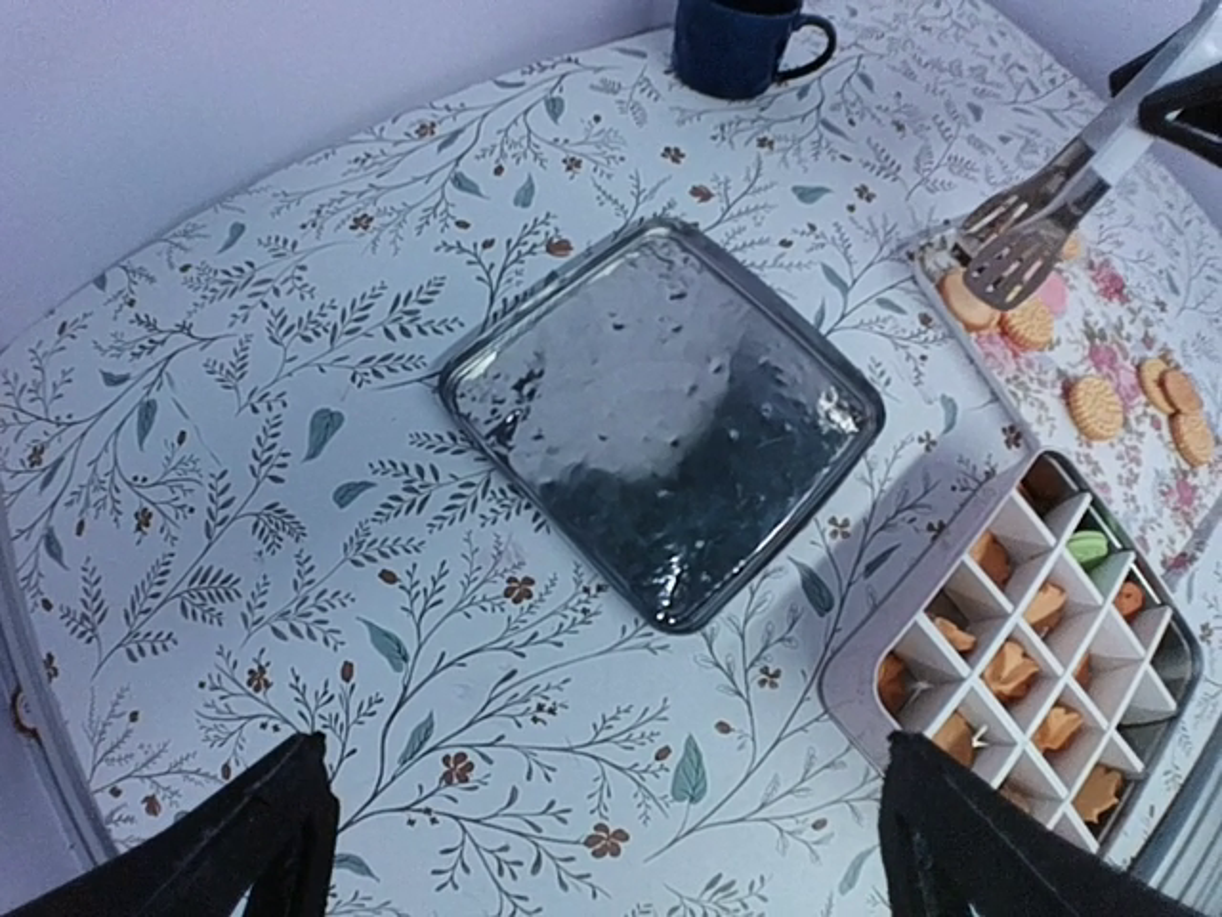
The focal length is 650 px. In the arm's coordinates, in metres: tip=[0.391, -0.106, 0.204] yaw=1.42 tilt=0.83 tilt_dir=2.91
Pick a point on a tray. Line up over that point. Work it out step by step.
Tray: at (663, 405)
Going straight down, the gripper lands at: (570, 728)
Error right in the image ≈ 0.046 m
Error up in the image ≈ 0.161 m
Image right, in the arm's axes = (cos(yaw), sin(yaw)) = (cos(1.42), sin(1.42)) = (0.150, 0.989)
Image up, in the arm's axes = (-sin(yaw), cos(yaw)) = (-0.989, 0.150)
Move = error right × image right + error up × image up = 0.046 × (0.150, 0.989) + 0.161 × (-0.989, 0.150) = (-0.152, 0.070) m
Goal = tip + move = (0.391, -0.106) + (-0.152, 0.070) = (0.239, -0.036) m
Length of the move = √((-0.152)² + 0.070²) = 0.167 m
Already lined up (within 0.02 m)? 0.167 ≥ 0.02, so no
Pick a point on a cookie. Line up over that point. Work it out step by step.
Cookie: at (1096, 409)
Going straight down, the gripper lands at: (570, 728)
Error right in the image ≈ 0.348 m
Error up in the image ≈ 0.169 m
Image right, in the arm's axes = (cos(yaw), sin(yaw)) = (cos(1.42), sin(1.42)) = (0.150, 0.989)
Image up, in the arm's axes = (-sin(yaw), cos(yaw)) = (-0.989, 0.150)
Move = error right × image right + error up × image up = 0.348 × (0.150, 0.989) + 0.169 × (-0.989, 0.150) = (-0.115, 0.370) m
Goal = tip + move = (0.391, -0.106) + (-0.115, 0.370) = (0.276, 0.264) m
Length of the move = √((-0.115)² + 0.370²) = 0.387 m
Already lined up (within 0.02 m)? 0.387 ≥ 0.02, so no
